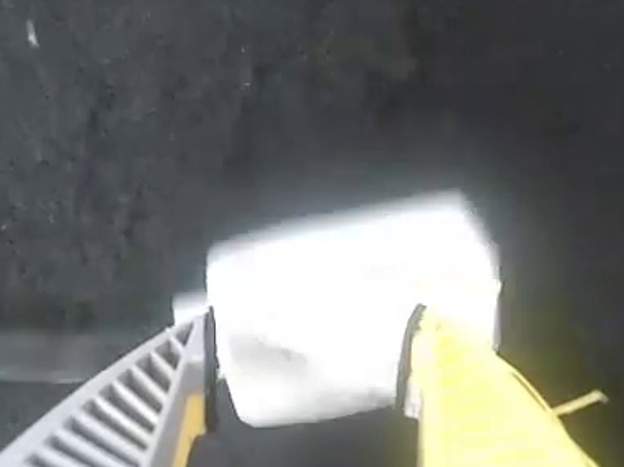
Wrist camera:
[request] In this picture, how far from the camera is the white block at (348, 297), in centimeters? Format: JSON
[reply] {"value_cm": 13.8}
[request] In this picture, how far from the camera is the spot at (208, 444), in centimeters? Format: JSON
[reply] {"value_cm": 14.9}
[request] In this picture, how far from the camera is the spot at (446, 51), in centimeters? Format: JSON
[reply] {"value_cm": 15.4}
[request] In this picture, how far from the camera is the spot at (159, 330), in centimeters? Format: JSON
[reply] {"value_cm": 15.0}
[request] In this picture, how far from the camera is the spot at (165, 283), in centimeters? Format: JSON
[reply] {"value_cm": 15.0}
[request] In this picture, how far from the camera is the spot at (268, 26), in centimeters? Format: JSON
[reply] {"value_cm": 15.3}
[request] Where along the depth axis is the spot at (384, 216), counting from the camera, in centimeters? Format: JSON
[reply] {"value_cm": 14.6}
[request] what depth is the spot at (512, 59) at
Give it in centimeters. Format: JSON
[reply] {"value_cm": 15.5}
